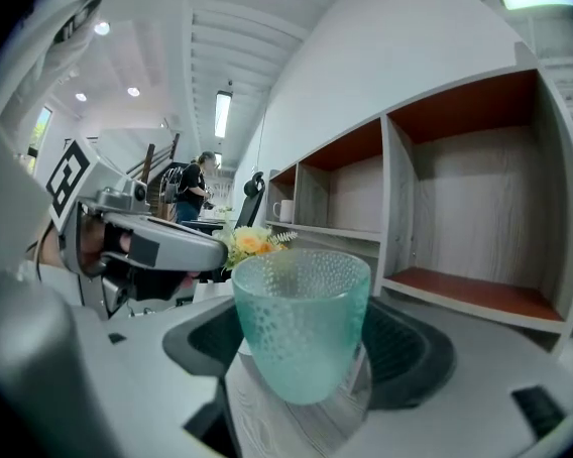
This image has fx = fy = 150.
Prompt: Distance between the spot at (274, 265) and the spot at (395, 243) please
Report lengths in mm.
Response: Approximately 208 mm

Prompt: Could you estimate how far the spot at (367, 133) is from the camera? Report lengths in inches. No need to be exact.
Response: Approximately 10 in

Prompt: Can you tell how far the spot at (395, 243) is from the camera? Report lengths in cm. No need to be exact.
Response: Approximately 21 cm

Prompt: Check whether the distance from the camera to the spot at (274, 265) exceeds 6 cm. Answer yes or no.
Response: Yes

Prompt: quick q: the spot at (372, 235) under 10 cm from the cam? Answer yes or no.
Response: No

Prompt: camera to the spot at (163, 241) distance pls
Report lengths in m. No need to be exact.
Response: Approximately 0.10 m

